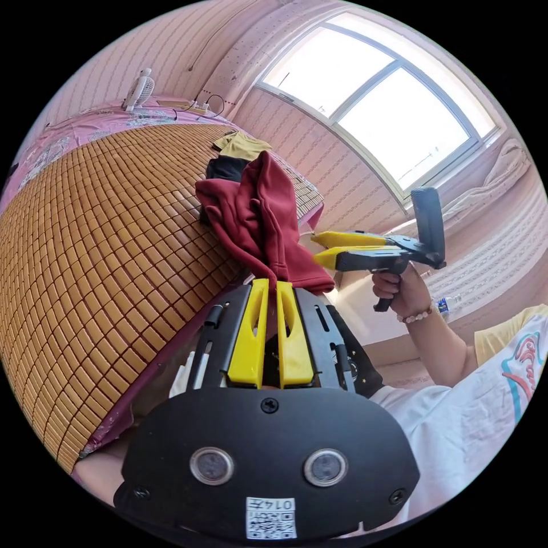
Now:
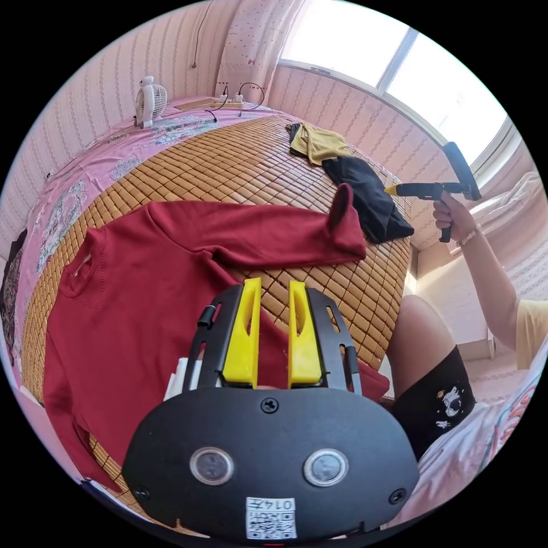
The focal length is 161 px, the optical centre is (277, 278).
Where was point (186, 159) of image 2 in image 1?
[138, 138]
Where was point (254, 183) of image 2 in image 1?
[170, 157]
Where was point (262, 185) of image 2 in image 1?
[174, 159]
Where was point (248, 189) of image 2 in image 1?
[163, 159]
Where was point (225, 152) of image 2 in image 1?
[165, 138]
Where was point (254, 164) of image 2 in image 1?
[179, 148]
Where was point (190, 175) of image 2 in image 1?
[133, 147]
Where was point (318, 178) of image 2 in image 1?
hidden
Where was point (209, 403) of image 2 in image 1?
on the gripper
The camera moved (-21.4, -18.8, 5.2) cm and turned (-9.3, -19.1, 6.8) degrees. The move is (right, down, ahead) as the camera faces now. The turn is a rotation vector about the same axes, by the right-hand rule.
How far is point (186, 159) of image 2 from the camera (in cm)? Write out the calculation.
In image 1: (138, 138)
Lens distortion: too large to triangulate
Depth ≈ 34.6 cm
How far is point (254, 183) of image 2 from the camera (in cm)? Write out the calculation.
In image 1: (170, 157)
Lens distortion: too large to triangulate
Depth ≈ 34.8 cm
